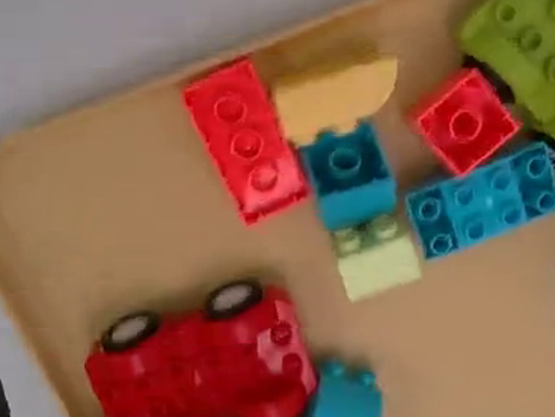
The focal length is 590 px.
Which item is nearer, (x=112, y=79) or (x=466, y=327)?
(x=112, y=79)

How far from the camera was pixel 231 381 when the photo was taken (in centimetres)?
26.5

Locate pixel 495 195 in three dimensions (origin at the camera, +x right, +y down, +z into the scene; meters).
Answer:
(0.095, -0.006, 0.253)

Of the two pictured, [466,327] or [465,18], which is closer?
[465,18]

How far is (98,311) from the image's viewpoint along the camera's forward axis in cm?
28.2

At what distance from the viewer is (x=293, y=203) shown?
25.9cm

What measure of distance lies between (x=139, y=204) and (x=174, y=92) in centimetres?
5.3

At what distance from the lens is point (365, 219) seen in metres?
0.25

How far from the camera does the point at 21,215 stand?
10.55 inches

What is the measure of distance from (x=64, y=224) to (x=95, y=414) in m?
0.10

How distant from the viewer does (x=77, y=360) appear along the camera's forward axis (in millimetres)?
287

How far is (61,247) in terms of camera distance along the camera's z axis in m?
0.27

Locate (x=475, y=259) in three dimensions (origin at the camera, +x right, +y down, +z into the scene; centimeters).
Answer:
(9.6, 2.4, 28.2)

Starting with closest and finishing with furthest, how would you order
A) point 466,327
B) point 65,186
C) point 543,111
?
point 543,111, point 65,186, point 466,327

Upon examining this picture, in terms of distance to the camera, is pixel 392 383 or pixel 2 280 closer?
pixel 2 280

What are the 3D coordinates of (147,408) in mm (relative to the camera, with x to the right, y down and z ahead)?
(-58, 89, 267)

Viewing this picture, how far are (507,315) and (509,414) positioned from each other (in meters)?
0.06

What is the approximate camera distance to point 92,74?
0.25 metres

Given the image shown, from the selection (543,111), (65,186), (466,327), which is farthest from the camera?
(466,327)

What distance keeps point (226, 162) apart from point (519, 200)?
0.13 m

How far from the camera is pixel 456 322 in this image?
291 millimetres

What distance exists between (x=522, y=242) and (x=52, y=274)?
0.22m

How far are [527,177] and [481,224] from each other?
28 mm
